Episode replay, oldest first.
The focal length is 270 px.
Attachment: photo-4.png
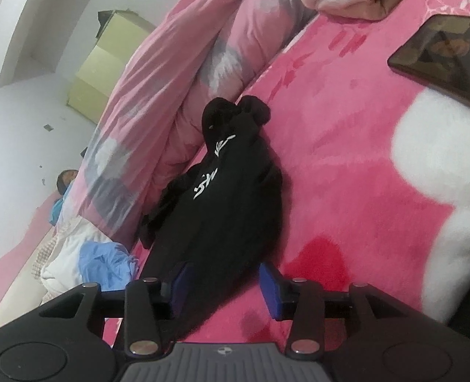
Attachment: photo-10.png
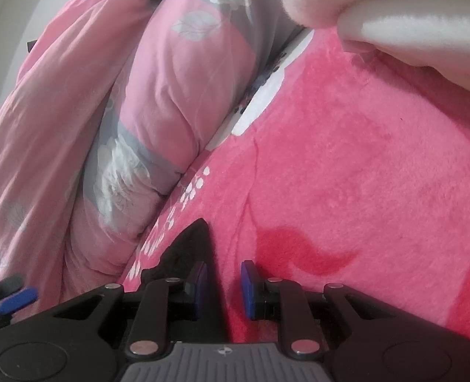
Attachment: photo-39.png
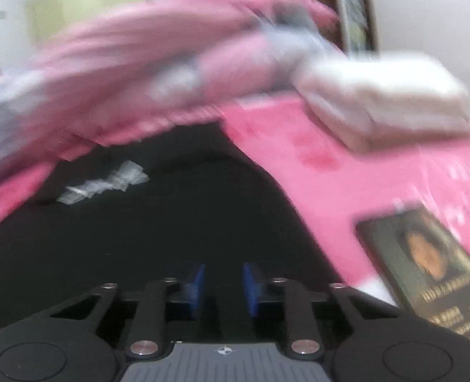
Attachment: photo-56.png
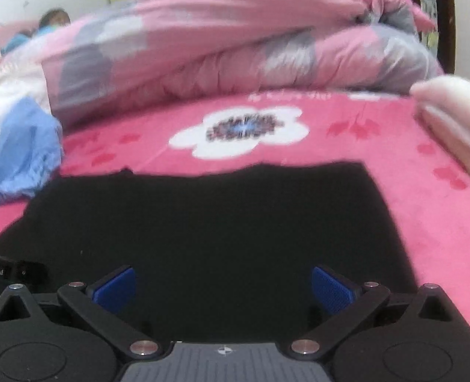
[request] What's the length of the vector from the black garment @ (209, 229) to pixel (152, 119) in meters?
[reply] It's about 0.449 metres.
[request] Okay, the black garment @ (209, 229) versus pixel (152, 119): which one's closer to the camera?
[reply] Pretty sure it's the black garment @ (209, 229).
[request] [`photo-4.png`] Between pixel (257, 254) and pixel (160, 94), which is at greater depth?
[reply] Pixel (160, 94).
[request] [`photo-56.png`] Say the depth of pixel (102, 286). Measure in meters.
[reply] It's roughly 0.086 metres from the lens.
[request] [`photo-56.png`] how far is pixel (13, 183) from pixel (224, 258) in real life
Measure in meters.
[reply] It comes to 0.383 metres.
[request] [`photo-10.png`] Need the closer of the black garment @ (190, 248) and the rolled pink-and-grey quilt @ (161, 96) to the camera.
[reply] The black garment.
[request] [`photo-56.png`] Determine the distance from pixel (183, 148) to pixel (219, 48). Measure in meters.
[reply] About 0.328 metres.
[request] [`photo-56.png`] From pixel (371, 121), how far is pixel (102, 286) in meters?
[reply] Just about 0.529 metres.
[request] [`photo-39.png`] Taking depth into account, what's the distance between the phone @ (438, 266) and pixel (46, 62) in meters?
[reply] My estimate is 0.803 metres.
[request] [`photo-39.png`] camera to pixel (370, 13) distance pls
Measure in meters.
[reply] Estimated at 1.433 metres.
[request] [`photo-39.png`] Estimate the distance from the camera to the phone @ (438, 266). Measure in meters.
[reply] The phone @ (438, 266) sits about 0.152 metres away.
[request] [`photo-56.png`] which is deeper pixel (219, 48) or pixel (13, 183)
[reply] Pixel (219, 48) sits farther back.
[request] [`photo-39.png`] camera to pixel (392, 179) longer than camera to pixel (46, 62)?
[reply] no
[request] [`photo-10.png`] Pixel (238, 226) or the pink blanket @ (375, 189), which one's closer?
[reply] the pink blanket @ (375, 189)
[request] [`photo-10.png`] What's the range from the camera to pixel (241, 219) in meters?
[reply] It's about 0.200 metres away.
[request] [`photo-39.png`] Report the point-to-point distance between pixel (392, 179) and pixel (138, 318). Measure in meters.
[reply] The distance is about 0.303 metres.
